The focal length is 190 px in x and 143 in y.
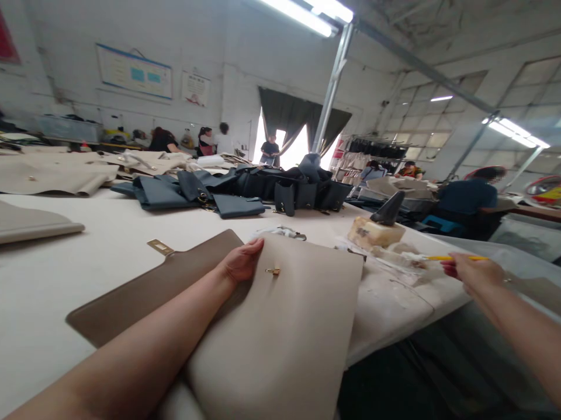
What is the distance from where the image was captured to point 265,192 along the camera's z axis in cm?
97.4

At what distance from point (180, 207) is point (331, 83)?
55.68 inches

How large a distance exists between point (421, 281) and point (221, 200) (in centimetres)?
73.5

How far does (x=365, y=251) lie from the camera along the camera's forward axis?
0.569 meters

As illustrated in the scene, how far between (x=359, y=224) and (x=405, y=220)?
2.493ft

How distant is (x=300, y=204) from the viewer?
901 mm

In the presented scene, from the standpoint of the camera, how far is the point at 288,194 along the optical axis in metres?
0.753

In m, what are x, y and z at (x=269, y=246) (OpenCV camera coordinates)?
(-0.021, 0.090, 0.345)

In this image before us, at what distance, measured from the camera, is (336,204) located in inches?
37.79

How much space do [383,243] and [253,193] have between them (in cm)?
65.9

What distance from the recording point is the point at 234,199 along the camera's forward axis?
2.592 feet

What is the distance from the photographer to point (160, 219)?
2.043 feet

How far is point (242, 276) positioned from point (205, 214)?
45.1 cm

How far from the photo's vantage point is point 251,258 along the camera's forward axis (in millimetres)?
362

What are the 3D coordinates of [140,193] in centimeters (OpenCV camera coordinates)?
(-55.9, -8.7, 75.1)

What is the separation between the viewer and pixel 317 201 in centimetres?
95.3

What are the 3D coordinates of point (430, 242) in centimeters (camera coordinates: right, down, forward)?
(61.4, 18.0, 75.8)

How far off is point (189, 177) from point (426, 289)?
897 millimetres
